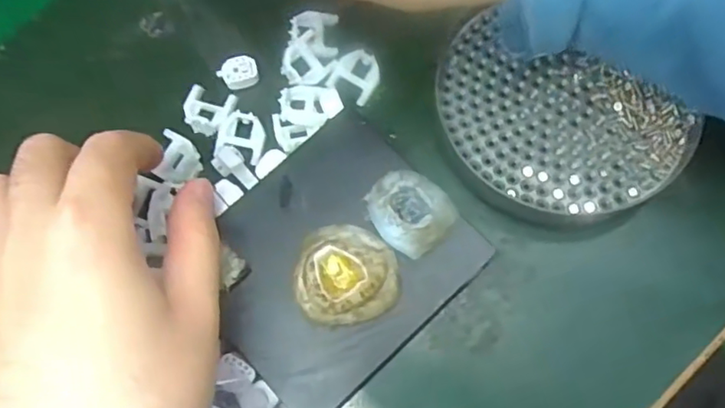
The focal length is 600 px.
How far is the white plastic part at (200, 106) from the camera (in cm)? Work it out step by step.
Endpoints: (186, 97), (234, 110)
True size: about 2.3 cm
Size in the image = sqrt((234 - 186)^2 + (110 - 97)^2) = 50 px
Depth = focal length * true size / size in the image = 600 * 2.3 / 50 = 27.6 cm
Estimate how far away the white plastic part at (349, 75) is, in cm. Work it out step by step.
Endpoints: (358, 49), (334, 87)
True size: about 2.1 cm
Size in the image = sqrt((358 - 334)^2 + (87 - 49)^2) = 45 px
Depth = focal length * true size / size in the image = 600 * 2.1 / 45 = 28.0 cm
